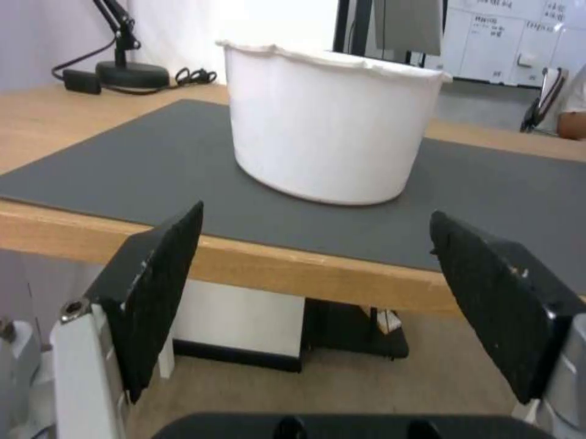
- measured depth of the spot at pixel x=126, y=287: 3in
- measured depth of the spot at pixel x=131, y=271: 3in
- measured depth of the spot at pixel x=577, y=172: 20in
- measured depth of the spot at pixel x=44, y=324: 43in
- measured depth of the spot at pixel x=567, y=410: 3in
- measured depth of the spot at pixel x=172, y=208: 10in
